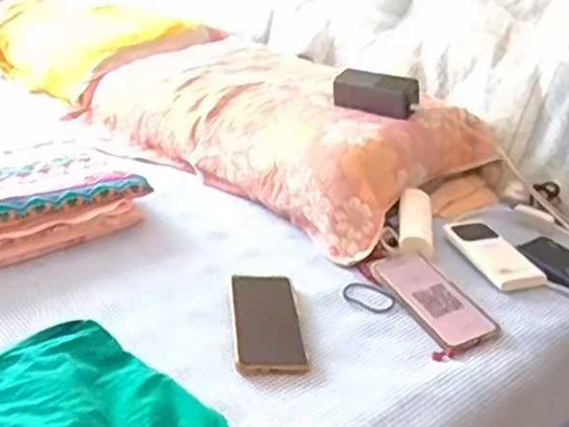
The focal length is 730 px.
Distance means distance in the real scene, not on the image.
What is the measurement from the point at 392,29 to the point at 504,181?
38.8 centimetres

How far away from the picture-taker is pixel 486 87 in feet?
3.90

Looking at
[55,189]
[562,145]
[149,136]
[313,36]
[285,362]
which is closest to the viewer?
[285,362]

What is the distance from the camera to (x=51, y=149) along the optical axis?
3.546 ft

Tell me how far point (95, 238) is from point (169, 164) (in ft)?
0.81

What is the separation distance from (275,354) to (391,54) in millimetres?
725

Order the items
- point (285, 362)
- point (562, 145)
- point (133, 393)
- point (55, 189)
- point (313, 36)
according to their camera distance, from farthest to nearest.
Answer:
point (313, 36)
point (562, 145)
point (55, 189)
point (285, 362)
point (133, 393)

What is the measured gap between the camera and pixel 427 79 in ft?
4.23

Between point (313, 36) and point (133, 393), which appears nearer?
point (133, 393)

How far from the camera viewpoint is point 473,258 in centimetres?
96.1

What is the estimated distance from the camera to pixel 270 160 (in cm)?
106.4

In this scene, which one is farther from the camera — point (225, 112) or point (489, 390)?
point (225, 112)

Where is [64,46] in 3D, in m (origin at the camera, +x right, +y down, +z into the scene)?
(-0.481, -0.365, 1.582)

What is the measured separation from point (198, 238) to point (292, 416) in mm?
355

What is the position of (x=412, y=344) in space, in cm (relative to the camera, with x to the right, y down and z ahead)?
(14.4, 14.7, 81.9)

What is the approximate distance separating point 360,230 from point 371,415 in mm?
321

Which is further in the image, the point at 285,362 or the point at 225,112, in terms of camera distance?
the point at 225,112

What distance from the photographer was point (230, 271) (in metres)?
0.90

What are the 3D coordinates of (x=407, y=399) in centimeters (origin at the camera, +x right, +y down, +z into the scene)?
(12.4, 18.7, 73.1)

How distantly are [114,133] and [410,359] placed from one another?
2.394 ft

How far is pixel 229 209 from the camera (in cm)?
105.3

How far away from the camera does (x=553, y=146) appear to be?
1121 mm

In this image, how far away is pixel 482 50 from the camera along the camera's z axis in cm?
120.8
